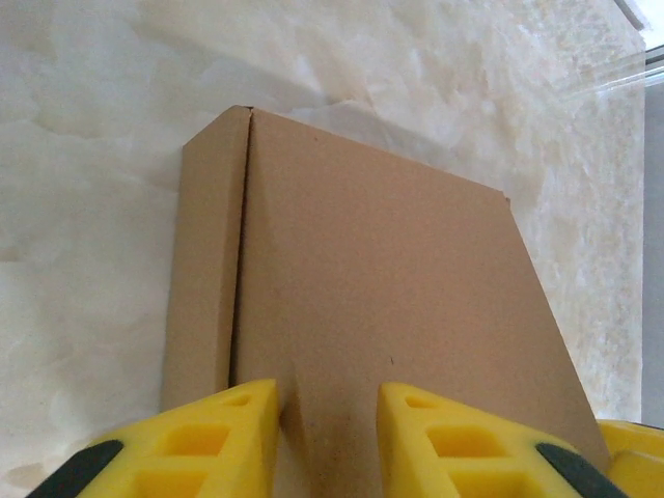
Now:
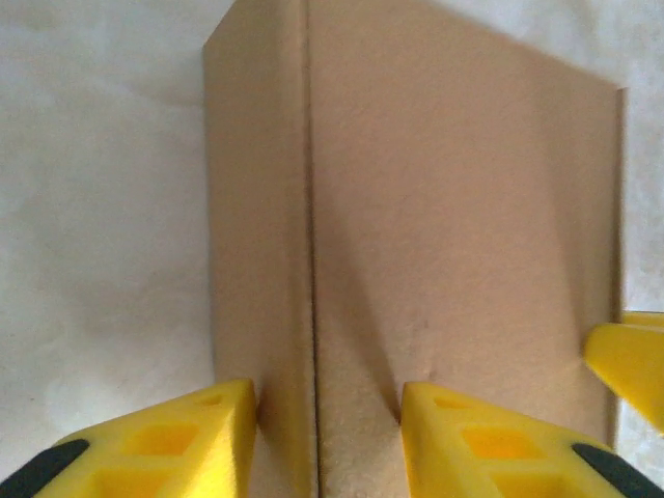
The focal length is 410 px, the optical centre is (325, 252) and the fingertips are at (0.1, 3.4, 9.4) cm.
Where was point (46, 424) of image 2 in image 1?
[48, 424]
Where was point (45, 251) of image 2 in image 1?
[68, 292]
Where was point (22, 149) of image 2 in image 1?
[64, 219]
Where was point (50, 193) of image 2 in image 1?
[78, 251]
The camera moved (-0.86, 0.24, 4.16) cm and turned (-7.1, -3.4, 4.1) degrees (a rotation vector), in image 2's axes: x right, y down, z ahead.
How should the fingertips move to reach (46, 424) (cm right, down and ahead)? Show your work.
Match in image 1: (48, 424)
Lens distortion: small
With the camera's turn undone = (48, 424) rotated by (7.1, 3.4, -4.1) degrees = (103, 379)
Disparity in x = 103 - 46 = 57 px
Pixels from centre = 103 - 325 = -222 px
Depth = (focal length × move right - pixels from centre × move ahead) / disparity = (410 × (-0.86) - (-222) × 4.16) / 57 = (-352.6 - (-923.52)) / 57 = 570.92 / 57 = 10.0 cm
Right of the camera = (x - centre x) × depth / focal length = (46 - 325) × 10.0 / 410 = -6.8 cm
Down from the camera = (y - centre y) × depth / focal length = (424 - 252) × 10.0 / 410 = 4.2 cm
Offset = (right, down, depth) - fingertips = (-6.8, 4.2, 10.0) - (0.1, 3.4, 9.4) = (-6.9, 0.8, 0.6) cm
Is that point where the fingertips would close? no
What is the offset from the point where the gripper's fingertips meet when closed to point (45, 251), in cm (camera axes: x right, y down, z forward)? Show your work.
Match in image 1: (68, 292)
Lens distortion: small
With the camera's turn undone = (68, 292) rotated by (7.1, 3.4, -4.1) degrees = (104, 257)
Disparity in x = 104 - 45 = 59 px
Pixels from centre = 104 - 325 = -221 px
Depth = (focal length × move right - pixels from centre × move ahead) / disparity = (410 × (-0.86) - (-221) × 4.16) / 59 = (-352.6 - (-919.36)) / 59 = 566.76 / 59 = 9.6 cm
Right of the camera = (x - centre x) × depth / focal length = (45 - 325) × 9.6 / 410 = -6.6 cm
Down from the camera = (y - centre y) × depth / focal length = (251 - 252) × 9.6 / 410 = 0.0 cm
Offset = (right, down, depth) - fingertips = (-6.6, 0.0, 9.6) - (0.1, 3.4, 9.4) = (-6.7, -3.4, 0.2) cm
Is that point where the fingertips would close? no
